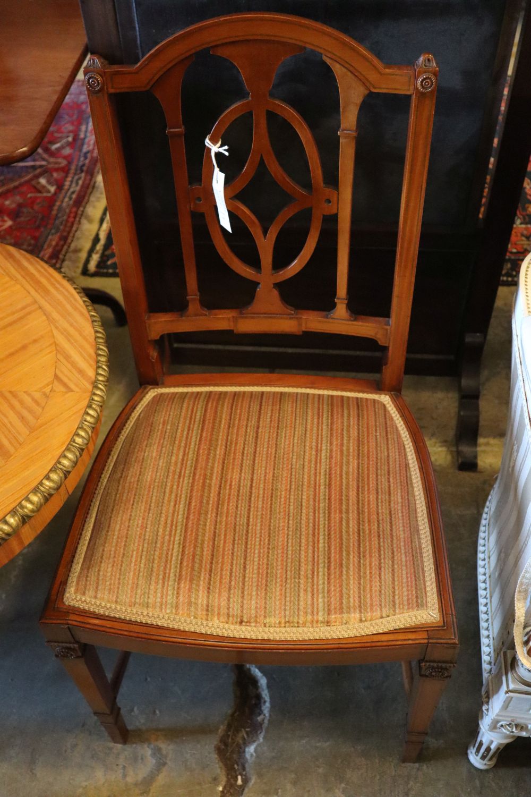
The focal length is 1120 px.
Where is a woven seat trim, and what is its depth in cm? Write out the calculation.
Location: (268, 625)
Opposite edges: (77, 548), (430, 545)
Size in pixels = sqrt((430 - 77)**2 + (548 - 545)**2) = 353 px
Real size ~ 42.3 cm
Depth = focal length * real size / size in pixels = 1120 * 42.3 / 353 = 134.2 cm
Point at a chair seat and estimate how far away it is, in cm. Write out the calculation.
Location: (259, 516)
Opposite edges: (87, 516), (427, 516)
Size in pixels = 427 - 87 = 340 px
Real size ~ 42.6 cm
Depth = focal length * real size / size in pixels = 1120 * 42.6 / 340 = 140.3 cm
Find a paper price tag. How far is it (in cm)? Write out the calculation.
Location: (221, 198)
Opposite edges: (216, 169), (229, 232)
Size in pixels = sqrt((229 - 216)**2 + (232 - 169)**2) = 64 px
Real size ~ 8.2 cm
Depth = focal length * real size / size in pixels = 1120 * 8.2 / 64 = 143.5 cm
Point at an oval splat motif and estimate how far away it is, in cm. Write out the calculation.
Location: (317, 199)
Opposite edges: (256, 41), (270, 312)
Size in pixels = sqrt((270 - 256)**2 + (312 - 41)**2) = 271 px
Real size ~ 34.2 cm
Depth = focal length * real size / size in pixels = 1120 * 34.2 / 271 = 141.3 cm
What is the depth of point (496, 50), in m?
1.587
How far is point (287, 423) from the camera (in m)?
1.500
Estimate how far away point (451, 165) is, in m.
1.719
